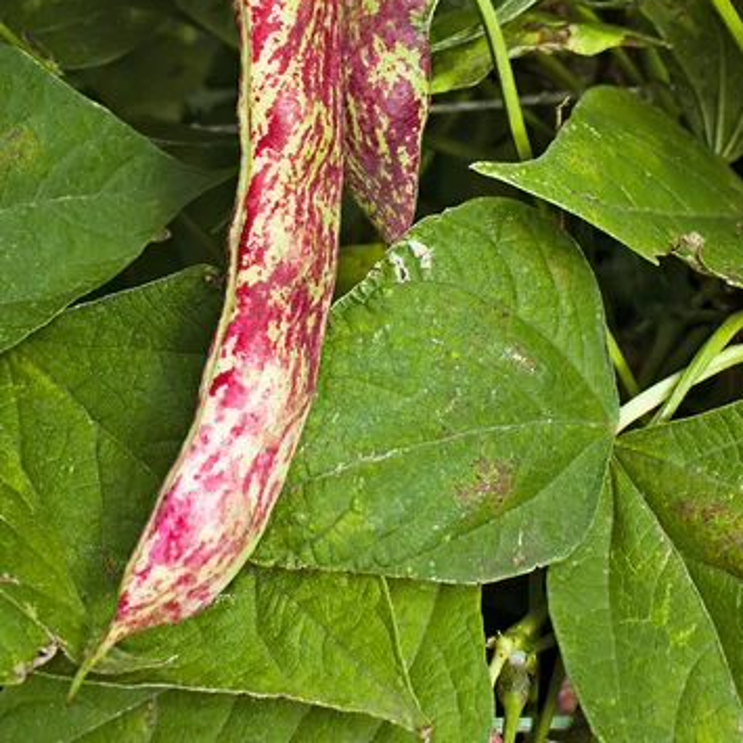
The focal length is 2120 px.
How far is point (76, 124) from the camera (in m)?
0.351
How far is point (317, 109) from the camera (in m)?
0.293
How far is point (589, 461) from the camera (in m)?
0.327
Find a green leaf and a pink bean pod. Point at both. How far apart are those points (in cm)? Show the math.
Green leaf: at (457, 409), depth ≈ 31.6 cm
Pink bean pod: at (273, 181), depth ≈ 28.8 cm
Difference across the image ≈ 4.3 cm
Depth difference = 31.6 − 28.8 = 2.8 cm
Distance = √(difference across the image² + depth difference²) = √(4.3² + 2.8²) = 5.1 cm
